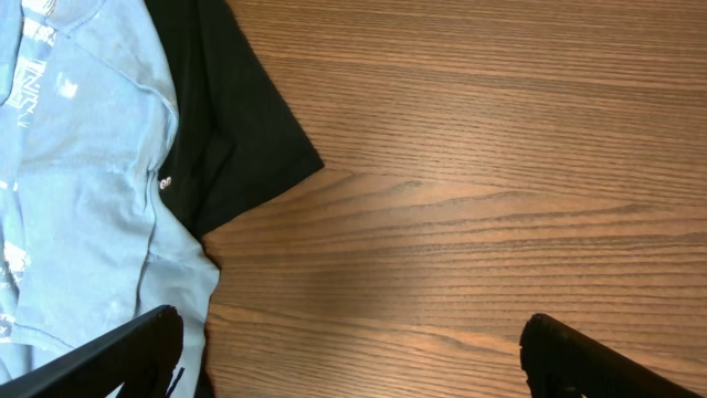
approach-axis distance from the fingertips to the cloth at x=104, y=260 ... 14.8 centimetres
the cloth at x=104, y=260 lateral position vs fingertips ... left by 18.7 centimetres
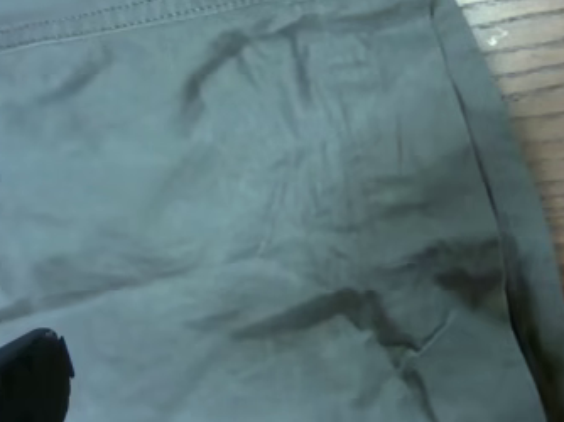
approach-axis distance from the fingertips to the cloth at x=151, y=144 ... 16.7 centimetres
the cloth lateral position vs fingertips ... left by 8.2 centimetres
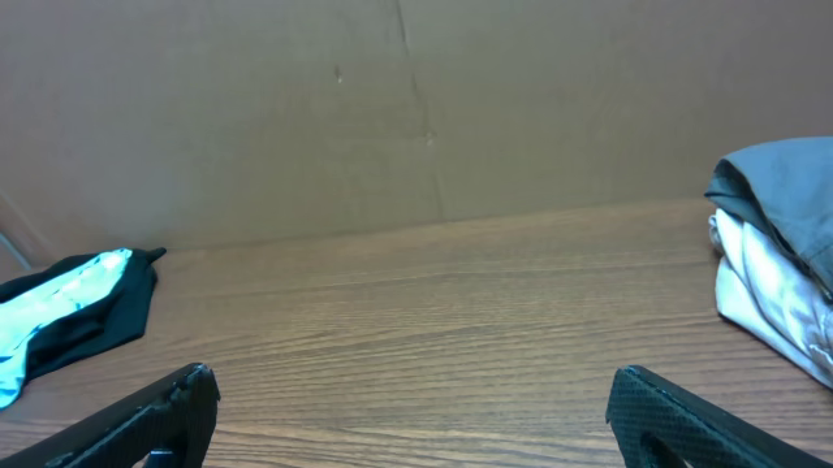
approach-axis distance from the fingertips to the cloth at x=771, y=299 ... 18.9 centimetres
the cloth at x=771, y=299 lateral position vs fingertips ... right by 26.2 centimetres
